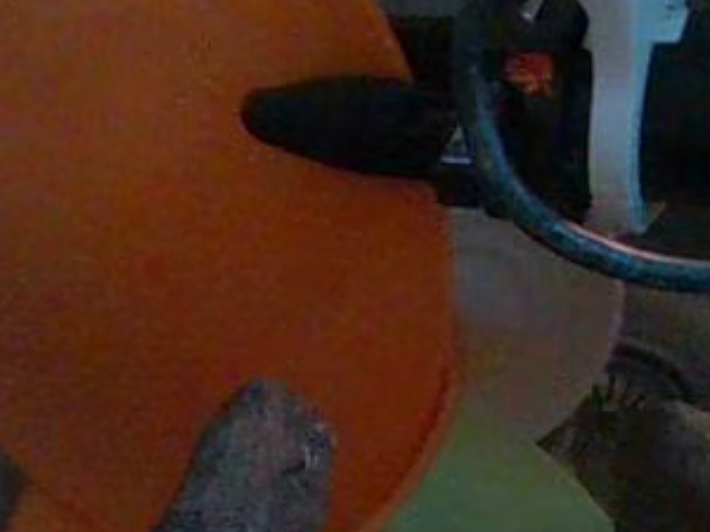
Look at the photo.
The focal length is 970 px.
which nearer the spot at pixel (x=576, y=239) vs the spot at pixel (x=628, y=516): the spot at pixel (x=628, y=516)
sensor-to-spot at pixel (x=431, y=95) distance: 0.253 metres
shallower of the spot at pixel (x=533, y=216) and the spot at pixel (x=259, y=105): the spot at pixel (x=533, y=216)
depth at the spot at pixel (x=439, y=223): 0.276 metres
